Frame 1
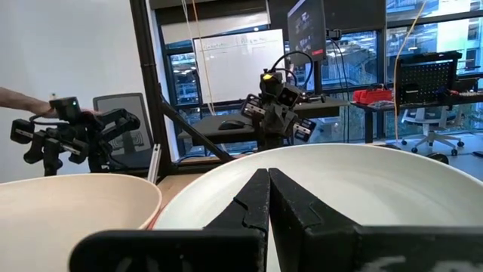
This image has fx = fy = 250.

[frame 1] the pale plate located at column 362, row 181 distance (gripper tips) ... 4.7 in
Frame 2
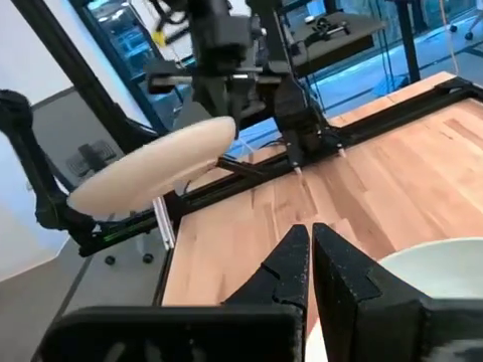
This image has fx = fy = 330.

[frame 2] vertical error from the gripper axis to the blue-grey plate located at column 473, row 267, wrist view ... down: 3.0 in
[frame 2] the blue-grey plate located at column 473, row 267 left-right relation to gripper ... right
